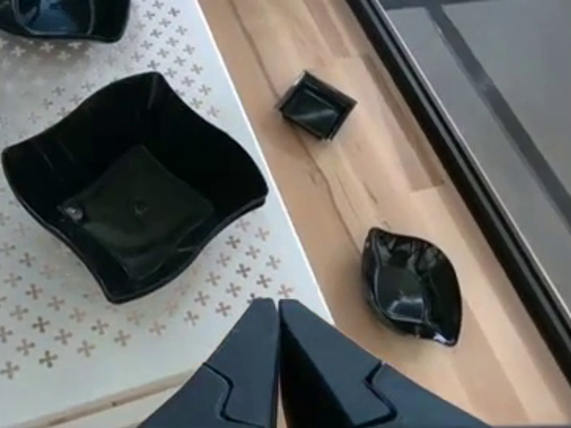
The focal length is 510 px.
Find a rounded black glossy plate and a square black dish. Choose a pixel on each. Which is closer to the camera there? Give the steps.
Rounded black glossy plate: pixel (408, 273), depth ≈ 42.1 cm
Square black dish: pixel (136, 180), depth ≈ 25.4 cm
Depths: 25.4 < 42.1
Closer to the camera: square black dish
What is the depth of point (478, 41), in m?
1.935
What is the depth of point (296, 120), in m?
0.484
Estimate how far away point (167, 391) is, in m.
0.230
